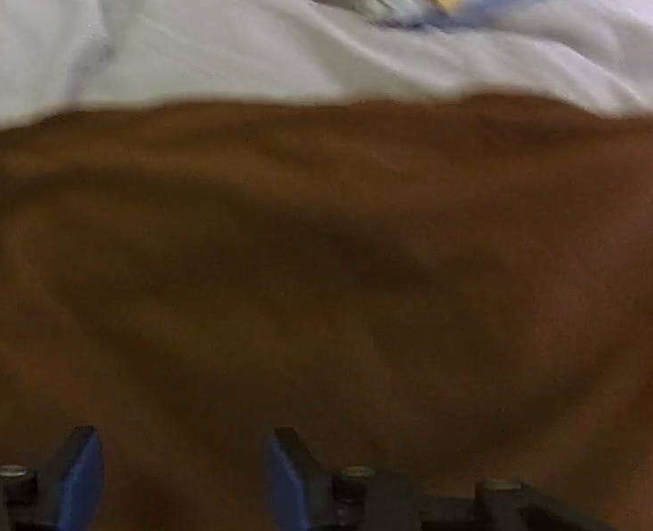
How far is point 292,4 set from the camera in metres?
0.32

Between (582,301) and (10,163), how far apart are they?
215mm

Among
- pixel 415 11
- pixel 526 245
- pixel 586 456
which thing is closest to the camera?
pixel 586 456

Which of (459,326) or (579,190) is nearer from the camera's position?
(459,326)

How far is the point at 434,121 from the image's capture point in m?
0.25

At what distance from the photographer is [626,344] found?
0.654ft

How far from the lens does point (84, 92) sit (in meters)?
0.29

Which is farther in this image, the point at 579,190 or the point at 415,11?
the point at 415,11

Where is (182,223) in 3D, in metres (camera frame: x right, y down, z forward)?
(-0.048, -0.014, 0.214)

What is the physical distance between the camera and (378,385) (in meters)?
0.19

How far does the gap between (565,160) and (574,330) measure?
0.07 m

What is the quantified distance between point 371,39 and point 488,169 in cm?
11.1

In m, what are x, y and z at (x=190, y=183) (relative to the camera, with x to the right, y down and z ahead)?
(-0.046, -0.028, 0.218)

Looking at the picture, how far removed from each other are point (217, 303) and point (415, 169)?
86 mm

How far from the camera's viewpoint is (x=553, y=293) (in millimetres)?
203

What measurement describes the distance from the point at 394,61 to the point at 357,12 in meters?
0.05

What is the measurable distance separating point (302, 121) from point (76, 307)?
0.11 m

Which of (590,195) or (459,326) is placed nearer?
(459,326)

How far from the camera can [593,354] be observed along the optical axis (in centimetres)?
19.6

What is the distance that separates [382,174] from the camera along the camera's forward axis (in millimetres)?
229

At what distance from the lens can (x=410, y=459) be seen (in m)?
0.18

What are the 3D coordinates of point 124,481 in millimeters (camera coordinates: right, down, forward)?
(-57, 63, 175)

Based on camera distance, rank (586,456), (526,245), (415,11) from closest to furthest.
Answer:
(586,456) → (526,245) → (415,11)
